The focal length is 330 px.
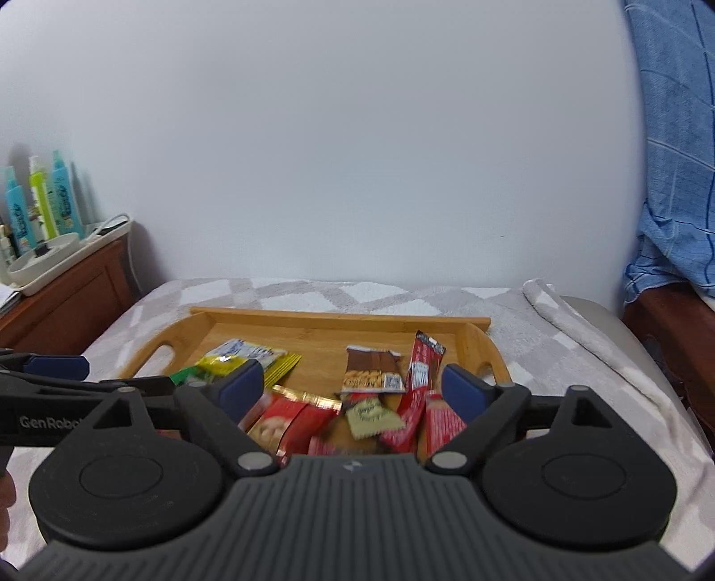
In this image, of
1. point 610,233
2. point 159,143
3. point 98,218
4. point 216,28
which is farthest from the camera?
point 98,218

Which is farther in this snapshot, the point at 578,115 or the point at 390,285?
the point at 390,285

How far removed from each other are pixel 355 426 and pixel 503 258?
0.40 meters

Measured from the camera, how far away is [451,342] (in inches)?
14.09

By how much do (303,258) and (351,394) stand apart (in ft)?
1.13

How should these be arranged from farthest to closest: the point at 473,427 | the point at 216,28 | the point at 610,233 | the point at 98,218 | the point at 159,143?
the point at 98,218 → the point at 159,143 → the point at 610,233 → the point at 216,28 → the point at 473,427

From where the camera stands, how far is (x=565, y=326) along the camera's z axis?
0.38 m

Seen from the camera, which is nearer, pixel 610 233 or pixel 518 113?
pixel 518 113

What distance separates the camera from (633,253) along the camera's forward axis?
45.8cm

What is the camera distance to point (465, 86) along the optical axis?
400 mm

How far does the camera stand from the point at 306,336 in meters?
0.38

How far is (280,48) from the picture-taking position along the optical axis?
16.00 inches

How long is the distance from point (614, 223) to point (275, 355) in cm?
57.7

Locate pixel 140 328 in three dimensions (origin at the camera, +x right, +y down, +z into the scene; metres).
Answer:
(-0.331, 0.069, 0.435)

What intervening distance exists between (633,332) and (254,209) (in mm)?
700

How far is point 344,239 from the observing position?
0.55m

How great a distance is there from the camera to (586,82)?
348 mm

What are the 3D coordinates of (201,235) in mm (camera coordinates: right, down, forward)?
(-292, -92, 585)

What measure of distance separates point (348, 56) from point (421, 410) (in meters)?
0.47

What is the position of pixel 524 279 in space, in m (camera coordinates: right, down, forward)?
(0.297, -0.009, 0.528)

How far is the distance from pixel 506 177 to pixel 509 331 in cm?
23.6

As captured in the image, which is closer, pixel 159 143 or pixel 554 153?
pixel 554 153

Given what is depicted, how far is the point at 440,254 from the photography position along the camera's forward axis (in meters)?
0.53
